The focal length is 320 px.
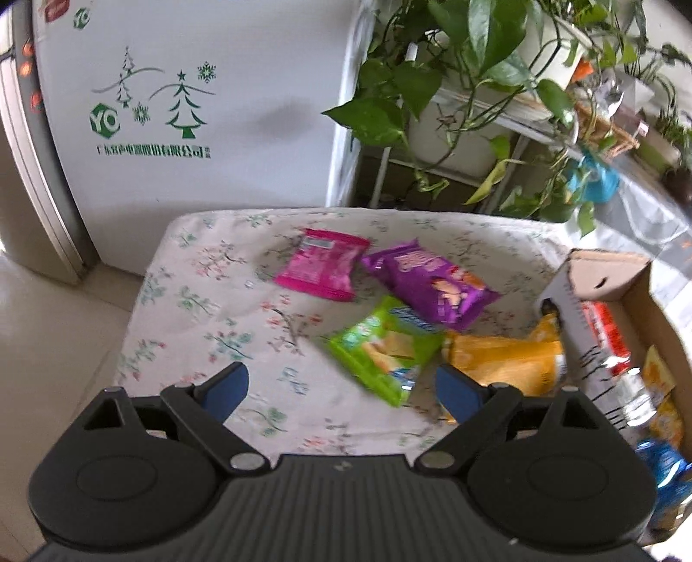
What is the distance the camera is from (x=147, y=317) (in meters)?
0.248

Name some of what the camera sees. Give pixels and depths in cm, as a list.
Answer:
- worktop [195, 311]: 25.9 cm
- cardboard box [606, 277]: 28.3 cm
- red pack [606, 333]: 24.6 cm
- pink bag [322, 270]: 28.9 cm
- yellow bag [506, 365]: 21.1 cm
- purple bag [433, 288]: 25.5 cm

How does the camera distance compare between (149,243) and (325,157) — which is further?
(149,243)

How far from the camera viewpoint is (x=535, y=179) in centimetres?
41.4

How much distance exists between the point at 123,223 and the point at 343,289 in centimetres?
45.1

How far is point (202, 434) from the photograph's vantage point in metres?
0.066

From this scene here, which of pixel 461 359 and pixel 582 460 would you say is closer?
pixel 582 460

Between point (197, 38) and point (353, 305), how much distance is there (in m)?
0.322

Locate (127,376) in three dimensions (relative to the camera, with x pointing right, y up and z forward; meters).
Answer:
(-0.170, -0.068, 0.209)

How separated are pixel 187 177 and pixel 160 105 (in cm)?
10.9

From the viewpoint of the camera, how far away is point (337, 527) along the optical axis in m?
0.043

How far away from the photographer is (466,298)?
0.849 feet

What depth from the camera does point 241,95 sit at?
284 mm

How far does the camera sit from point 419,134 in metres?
0.567

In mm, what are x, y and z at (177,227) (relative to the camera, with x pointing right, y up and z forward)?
(-188, 72, 332)

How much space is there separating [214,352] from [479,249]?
31.7 centimetres

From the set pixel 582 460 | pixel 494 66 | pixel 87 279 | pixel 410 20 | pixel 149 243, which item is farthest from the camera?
pixel 87 279

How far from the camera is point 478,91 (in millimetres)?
287
